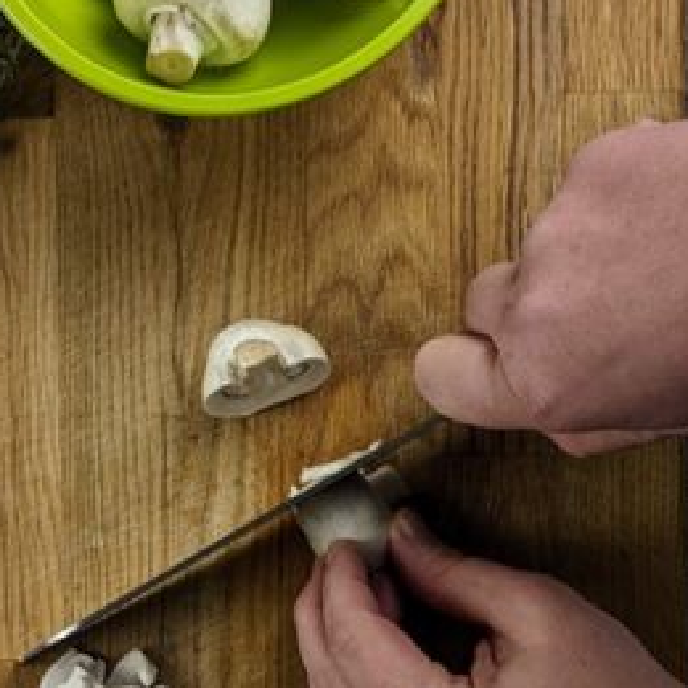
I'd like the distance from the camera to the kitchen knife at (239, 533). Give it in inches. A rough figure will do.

39 inches, roughly.

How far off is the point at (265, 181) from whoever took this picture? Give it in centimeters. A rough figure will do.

The camera is 100 centimeters from the point at (265, 181).

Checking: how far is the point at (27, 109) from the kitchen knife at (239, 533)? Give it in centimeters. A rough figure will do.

Looks like 18 centimeters.

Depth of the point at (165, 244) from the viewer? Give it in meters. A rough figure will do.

Roughly 1.00 meters from the viewpoint.

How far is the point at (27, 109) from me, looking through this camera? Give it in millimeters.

I'd estimate 1003 millimeters.

